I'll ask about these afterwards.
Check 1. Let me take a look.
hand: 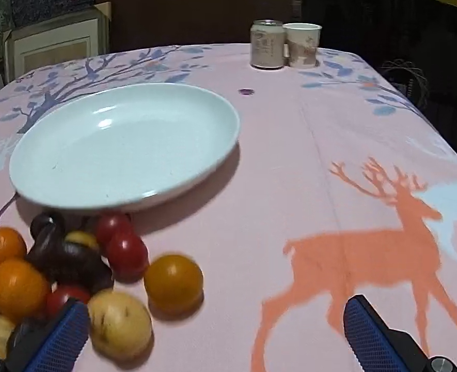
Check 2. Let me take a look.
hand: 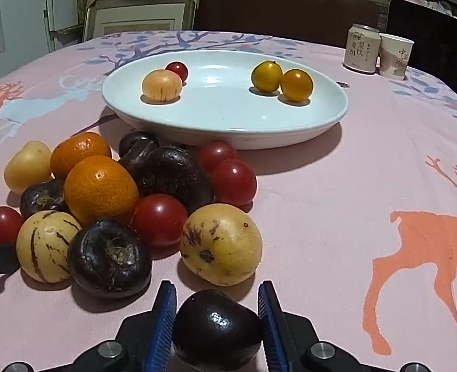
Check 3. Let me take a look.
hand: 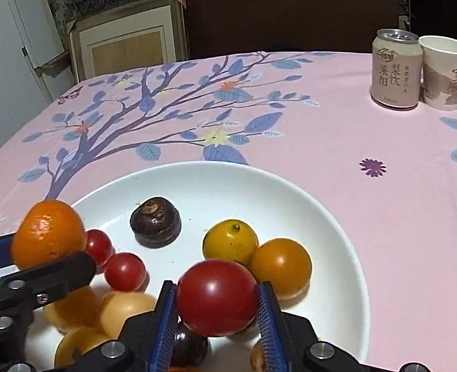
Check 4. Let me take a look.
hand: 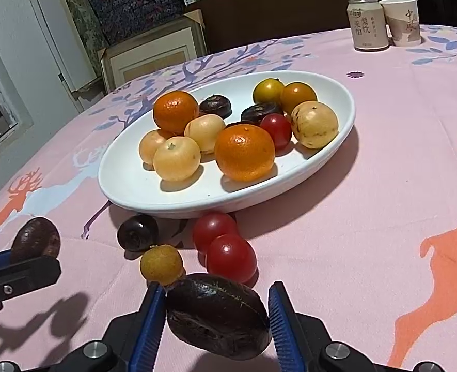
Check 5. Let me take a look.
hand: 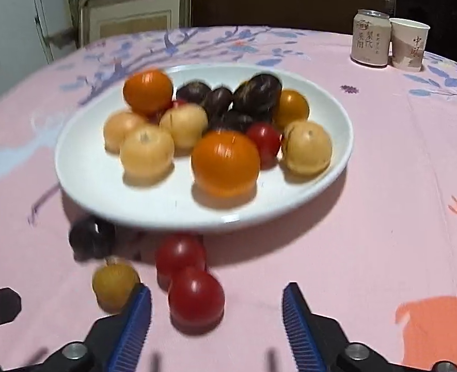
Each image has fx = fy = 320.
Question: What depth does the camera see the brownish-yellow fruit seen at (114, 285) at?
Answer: 0.161 m, roughly.

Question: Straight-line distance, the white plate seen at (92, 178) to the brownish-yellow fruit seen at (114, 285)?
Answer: Roughly 0.117 m.

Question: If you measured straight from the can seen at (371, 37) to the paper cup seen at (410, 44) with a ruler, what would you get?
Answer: ~0.069 m

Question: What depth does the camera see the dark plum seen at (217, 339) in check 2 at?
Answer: 0.098 m, roughly.

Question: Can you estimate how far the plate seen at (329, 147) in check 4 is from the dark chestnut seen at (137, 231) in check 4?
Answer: 0.150 m or so.

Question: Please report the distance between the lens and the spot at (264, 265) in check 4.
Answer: Close to 0.192 m.

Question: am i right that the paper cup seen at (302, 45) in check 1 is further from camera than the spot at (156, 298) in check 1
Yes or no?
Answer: yes

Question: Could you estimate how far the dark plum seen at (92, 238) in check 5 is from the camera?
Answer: The camera is 0.188 m from the dark plum seen at (92, 238) in check 5.

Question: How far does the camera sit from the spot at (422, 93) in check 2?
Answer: The depth is 0.477 m.

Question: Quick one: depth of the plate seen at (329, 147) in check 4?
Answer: It's about 0.211 m away.

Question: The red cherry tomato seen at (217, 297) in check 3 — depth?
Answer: Roughly 0.104 m.

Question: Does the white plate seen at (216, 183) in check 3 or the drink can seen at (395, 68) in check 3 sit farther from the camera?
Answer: The drink can is further away.

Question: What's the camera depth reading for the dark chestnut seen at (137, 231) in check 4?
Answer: 0.226 m.

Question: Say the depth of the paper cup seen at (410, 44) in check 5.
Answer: It's about 0.420 m away.

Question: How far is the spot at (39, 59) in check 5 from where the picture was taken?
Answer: Depth: 1.307 m.

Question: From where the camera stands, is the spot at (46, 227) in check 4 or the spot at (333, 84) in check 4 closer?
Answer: It's the spot at (46, 227) in check 4.

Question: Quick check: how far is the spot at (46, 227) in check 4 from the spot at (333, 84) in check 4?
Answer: Approximately 0.284 m.

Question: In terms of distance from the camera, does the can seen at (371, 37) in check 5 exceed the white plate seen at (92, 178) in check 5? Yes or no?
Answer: yes

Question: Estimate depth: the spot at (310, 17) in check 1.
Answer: 1.167 m from the camera.

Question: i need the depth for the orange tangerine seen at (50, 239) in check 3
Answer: 0.141 m from the camera.

